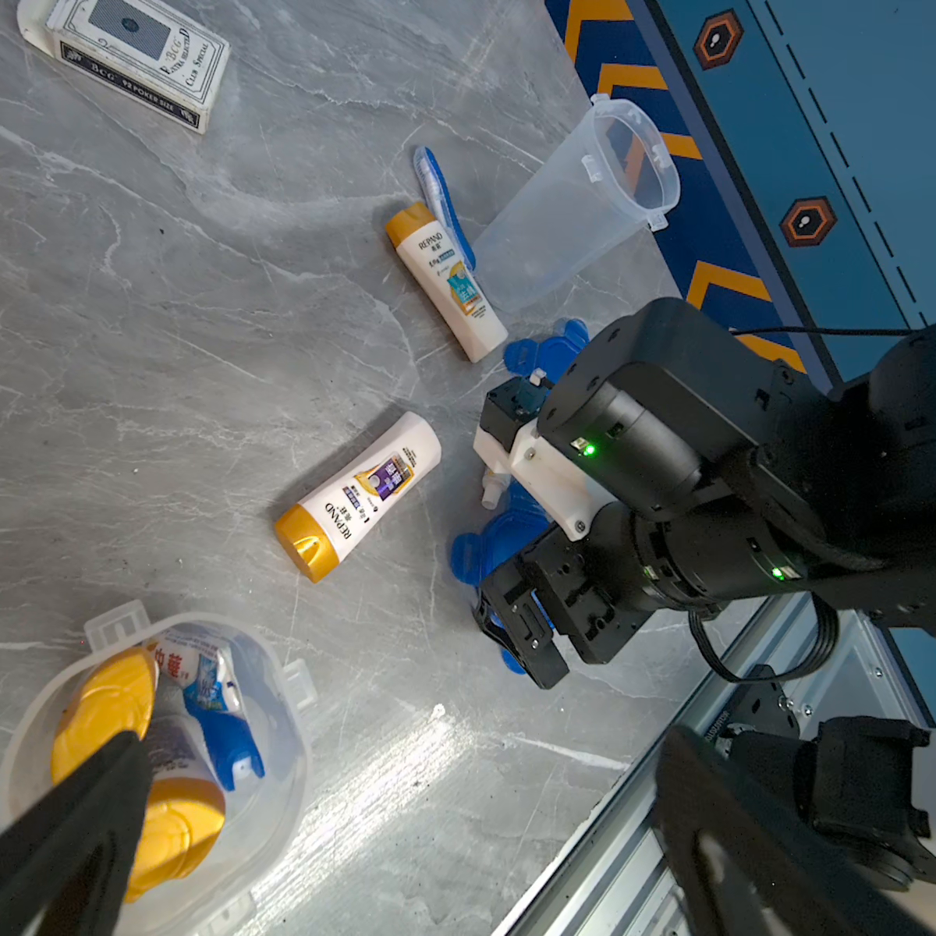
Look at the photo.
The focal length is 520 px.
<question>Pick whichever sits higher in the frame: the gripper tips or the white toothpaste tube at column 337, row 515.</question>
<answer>the white toothpaste tube at column 337, row 515</answer>
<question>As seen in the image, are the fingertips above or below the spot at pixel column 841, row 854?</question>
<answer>above</answer>
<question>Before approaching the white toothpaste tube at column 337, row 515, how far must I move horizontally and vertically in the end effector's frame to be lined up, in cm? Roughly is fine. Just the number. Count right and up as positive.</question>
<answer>[-4, -8]</answer>
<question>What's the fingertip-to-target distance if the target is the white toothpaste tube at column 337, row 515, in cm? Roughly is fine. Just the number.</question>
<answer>22</answer>
